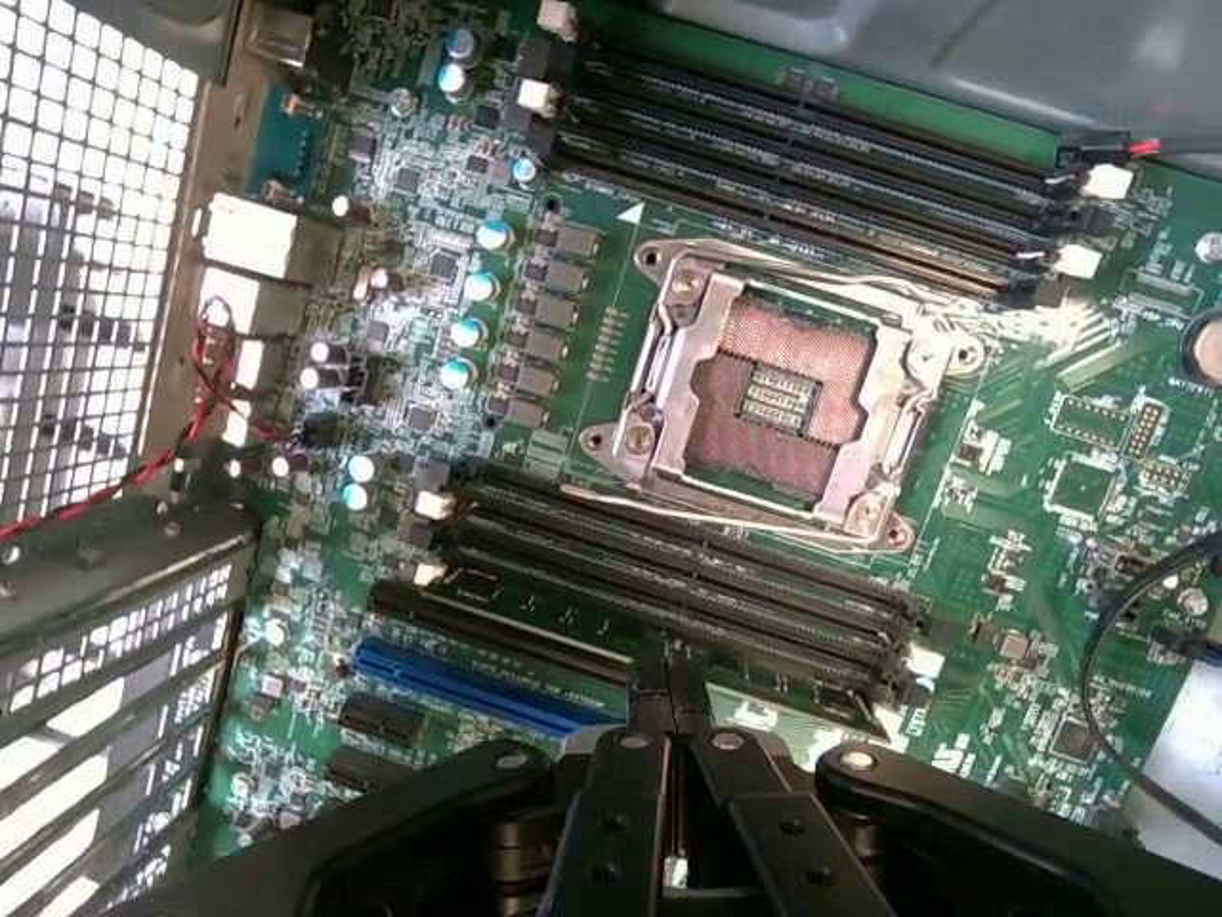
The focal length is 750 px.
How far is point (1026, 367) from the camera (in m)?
0.211
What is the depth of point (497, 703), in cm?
23.4
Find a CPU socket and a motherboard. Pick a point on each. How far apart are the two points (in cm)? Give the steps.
CPU socket: at (778, 405), depth ~ 21.9 cm
Motherboard: at (795, 373), depth ~ 21.6 cm
Gap across the image ~ 1.0 cm
Depth gap = 21.9 - 21.6 = 0.3 cm
Total distance = sqrt(gap across the image**2 + depth gap**2) = sqrt(1.0**2 + 0.3**2) = 1.0 cm
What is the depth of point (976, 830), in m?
0.086
